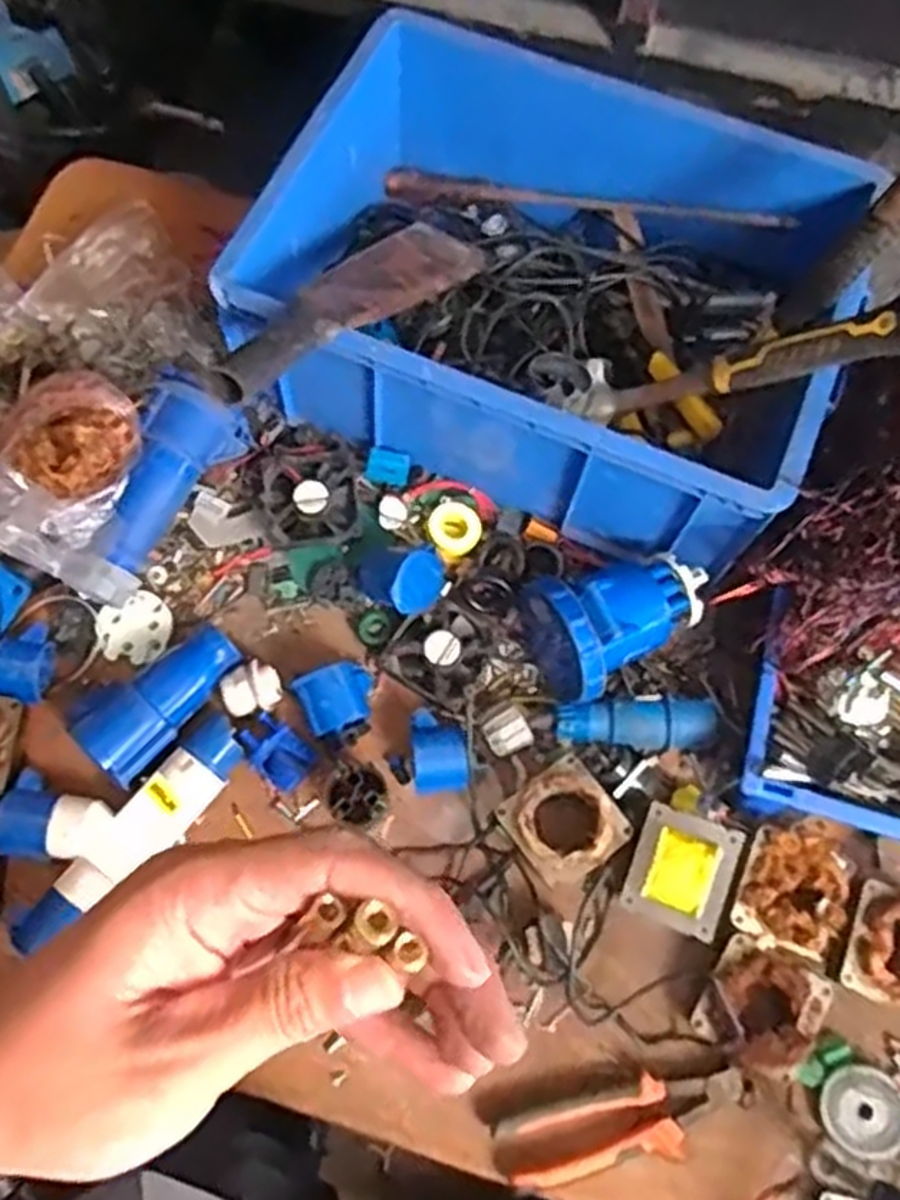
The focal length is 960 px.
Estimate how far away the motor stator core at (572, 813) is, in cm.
75.6
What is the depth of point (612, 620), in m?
0.756
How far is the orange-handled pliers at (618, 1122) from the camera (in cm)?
71.3
